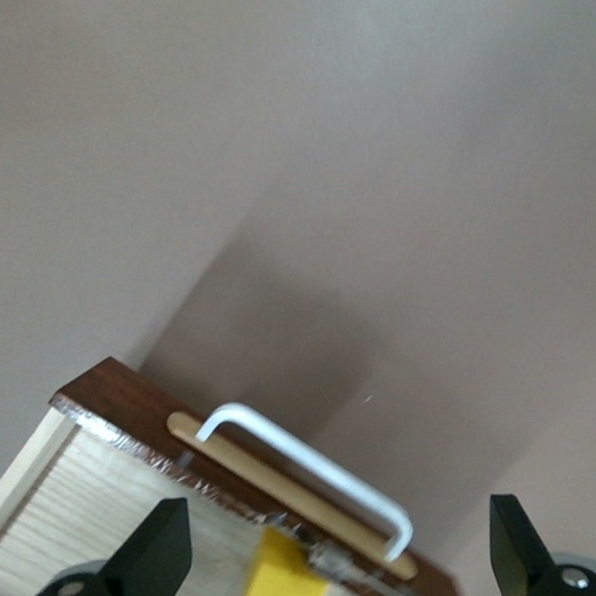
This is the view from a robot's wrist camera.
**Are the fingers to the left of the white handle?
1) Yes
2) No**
2) No

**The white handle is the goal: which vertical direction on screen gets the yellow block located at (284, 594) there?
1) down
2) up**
2) up

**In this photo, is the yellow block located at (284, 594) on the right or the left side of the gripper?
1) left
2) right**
1) left

